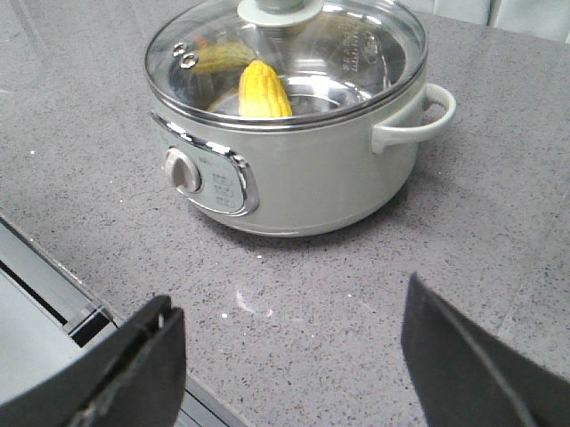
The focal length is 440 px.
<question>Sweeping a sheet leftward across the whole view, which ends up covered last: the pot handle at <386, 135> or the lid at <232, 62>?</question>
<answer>The lid</answer>
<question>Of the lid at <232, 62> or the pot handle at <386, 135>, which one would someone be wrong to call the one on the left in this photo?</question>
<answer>The pot handle</answer>
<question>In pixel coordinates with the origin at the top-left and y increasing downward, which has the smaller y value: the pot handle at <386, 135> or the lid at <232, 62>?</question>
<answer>The lid</answer>
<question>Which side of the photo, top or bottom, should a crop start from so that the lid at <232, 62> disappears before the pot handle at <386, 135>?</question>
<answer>Top</answer>
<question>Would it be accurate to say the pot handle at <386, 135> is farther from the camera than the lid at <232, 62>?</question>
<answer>No</answer>
